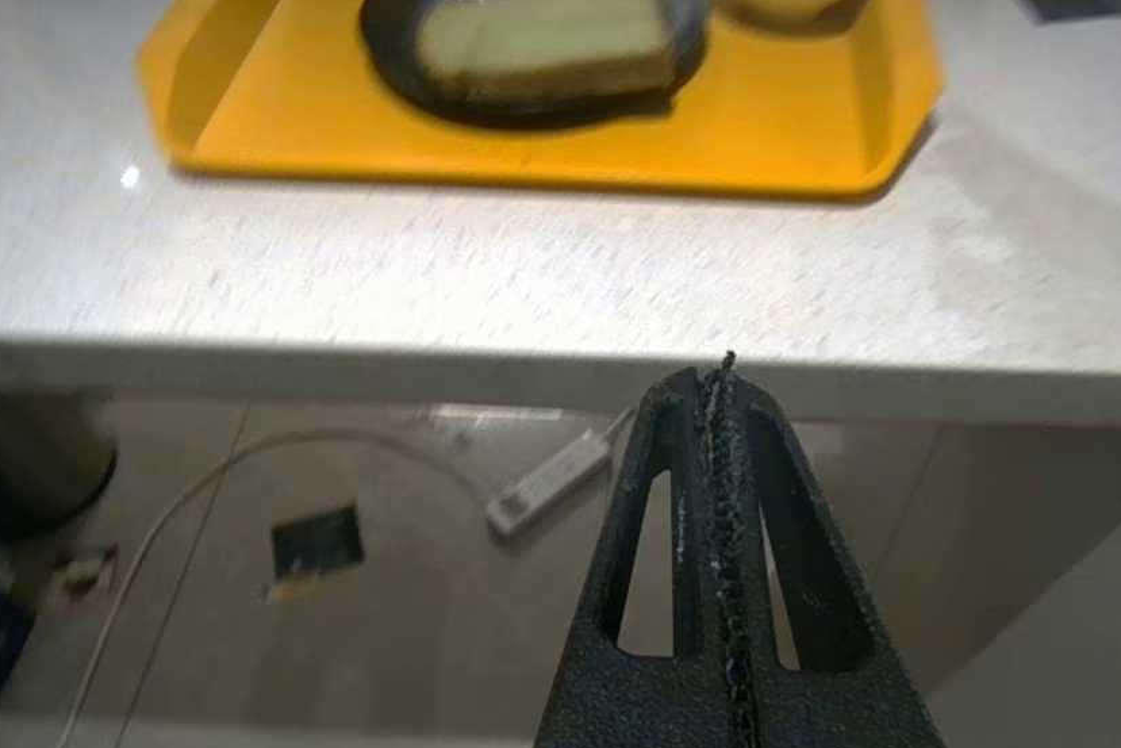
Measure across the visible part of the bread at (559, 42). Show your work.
Physical size ≈ 13.5 cm
Edge pixels: (418, 51), (669, 36)
Apparent size = √((669 - 418)² + (51 - 36)²) = 251 px
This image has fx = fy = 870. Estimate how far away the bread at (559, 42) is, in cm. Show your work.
Depth = focal length · physical size / apparent size = 870 · 13.5 / 251 = 46.8 cm
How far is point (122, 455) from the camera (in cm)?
139.1
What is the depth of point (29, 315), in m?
0.397
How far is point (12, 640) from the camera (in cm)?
117.1
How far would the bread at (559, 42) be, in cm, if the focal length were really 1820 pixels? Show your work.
Depth = focal length · physical size / apparent size = 1820 · 13.5 / 251 = 97.9 cm
